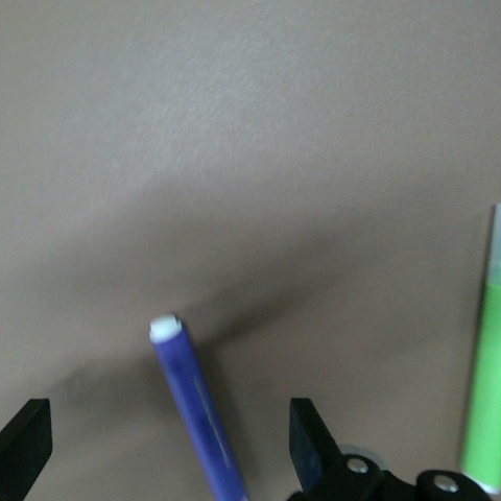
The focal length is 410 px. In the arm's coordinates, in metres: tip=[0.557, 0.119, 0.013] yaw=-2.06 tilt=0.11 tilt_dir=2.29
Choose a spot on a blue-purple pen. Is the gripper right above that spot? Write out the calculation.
Blue-purple pen: at (195, 402)
Going straight down, the gripper lands at: (173, 391)
Error right in the picture ~ 0.010 m
Error up in the picture ~ -0.005 m
Picture right, in the arm's axes = (cos(yaw), sin(yaw)) = (cos(-2.06), sin(-2.06)) = (-0.470, -0.883)
Picture up, in the arm's axes = (-sin(yaw), cos(yaw)) = (0.883, -0.470)
Move = error right * picture right + error up * picture up = 0.010 * (-0.470, -0.883) + (-0.005) * (0.883, -0.470) = (-0.009, -0.006) m
Target = tip + move = (0.557, 0.119) + (-0.009, -0.006) = (0.548, 0.113) m
Distance to move = sqrt((-0.009)**2 + (-0.006)**2) = 0.011 m
Lined up (within 0.02 m)? 0.011 < 0.02, so yes
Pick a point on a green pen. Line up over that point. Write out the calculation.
Green pen: at (498, 355)
Going straight down, the gripper lands at: (173, 391)
Error right in the picture ~ 0.141 m
Error up in the picture ~ 0.015 m
Picture right, in the arm's axes = (cos(yaw), sin(yaw)) = (cos(-2.06), sin(-2.06)) = (-0.470, -0.883)
Picture up, in the arm's axes = (-sin(yaw), cos(yaw)) = (0.883, -0.470)
Move = error right * picture right + error up * picture up = 0.141 * (-0.470, -0.883) + 0.015 * (0.883, -0.470) = (-0.053, -0.132) m
Target = tip + move = (0.557, 0.119) + (-0.053, -0.132) = (0.504, -0.013) m
Distance to move = sqrt((-0.053)**2 + (-0.132)**2) = 0.142 m
Lined up already (within 0.02 m)? 0.142 >= 0.02, so no
